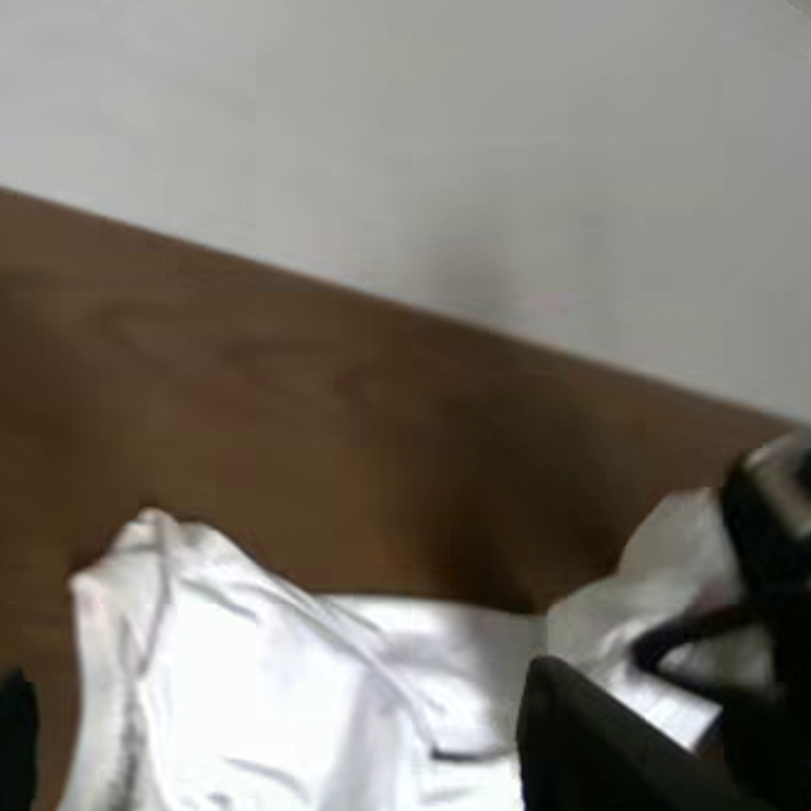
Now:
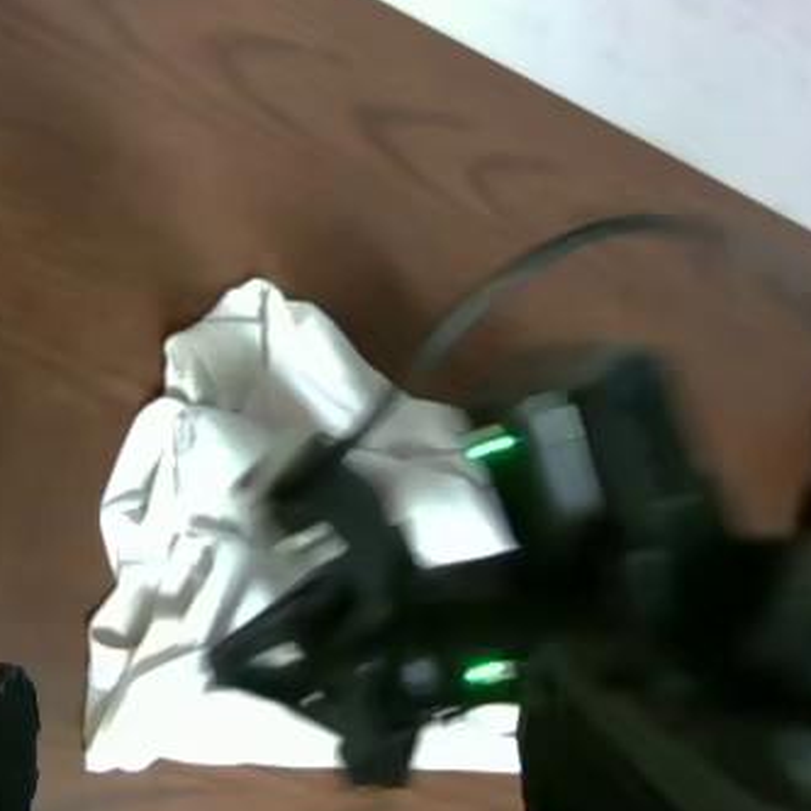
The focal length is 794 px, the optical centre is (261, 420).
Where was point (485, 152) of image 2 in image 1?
[346, 364]
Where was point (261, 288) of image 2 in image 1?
[156, 517]
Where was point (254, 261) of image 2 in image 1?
[149, 494]
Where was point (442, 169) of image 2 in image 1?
[309, 385]
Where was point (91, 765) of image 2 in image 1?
out of view
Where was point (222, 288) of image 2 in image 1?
[122, 522]
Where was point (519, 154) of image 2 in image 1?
[377, 361]
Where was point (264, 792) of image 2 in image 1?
out of view
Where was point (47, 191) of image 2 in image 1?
out of view
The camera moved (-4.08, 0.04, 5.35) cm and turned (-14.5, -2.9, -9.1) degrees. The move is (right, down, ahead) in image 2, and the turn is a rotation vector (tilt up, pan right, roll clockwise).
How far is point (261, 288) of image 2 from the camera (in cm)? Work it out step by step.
Match in image 1: (156, 517)
Lens distortion: small
Without the rotation = (156, 517) rotated by (14.5, 2.9, 9.1) degrees = (198, 301)
Disparity in x = 198 − 261 = -63 px
Pixels from centre = 198 − 261 = -63 px
Depth = (focal length × move right − pixels from centre × move ahead) / disparity = (794 × (-4.08) − (-63) × 5.35) / (-63) = (-3239.52 − (-337.05)) / (-63) = -2902.47 / (-63) = 46.1 cm
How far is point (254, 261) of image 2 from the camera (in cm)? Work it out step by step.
Match in image 1: (149, 494)
Lens distortion: small
Without the rotation = (149, 494) rotated by (14.5, 2.9, 9.1) degrees = (195, 277)
Disparity in x = 195 − 254 = -59 px
Pixels from centre = 195 − 261 = -66 px
Depth = (focal length × move right − pixels from centre × move ahead) / disparity = (794 × (-4.08) − (-66) × 5.35) / (-59) = (-3239.52 − (-353.1)) / (-59) = -2886.42 / (-59) = 48.9 cm
